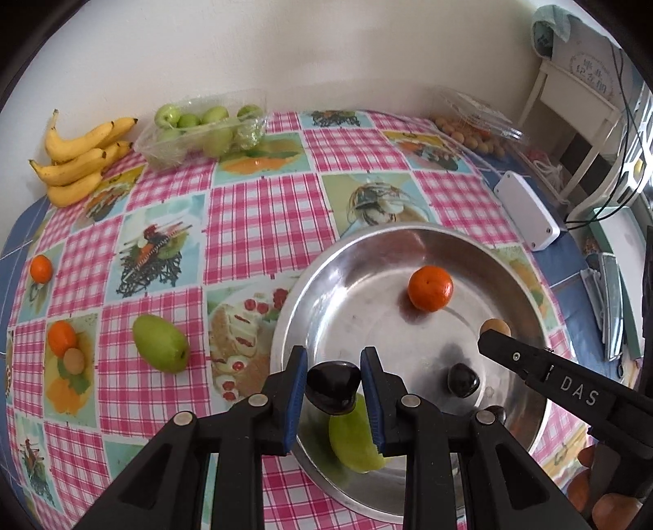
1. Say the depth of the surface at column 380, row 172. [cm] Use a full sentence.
The estimated depth of the surface at column 380, row 172 from the camera is 28cm.
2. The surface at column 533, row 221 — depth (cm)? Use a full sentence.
Seen from the camera, the surface at column 533, row 221 lies at a depth of 24cm.
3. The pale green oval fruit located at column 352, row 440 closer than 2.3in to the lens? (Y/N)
N
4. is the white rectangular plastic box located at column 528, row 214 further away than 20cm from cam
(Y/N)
Y
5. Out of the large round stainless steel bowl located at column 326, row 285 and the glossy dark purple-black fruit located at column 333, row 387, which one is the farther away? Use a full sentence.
Between the large round stainless steel bowl located at column 326, row 285 and the glossy dark purple-black fruit located at column 333, row 387, the more distant from the lens is the large round stainless steel bowl.
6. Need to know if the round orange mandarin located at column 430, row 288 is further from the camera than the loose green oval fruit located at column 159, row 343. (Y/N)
Y
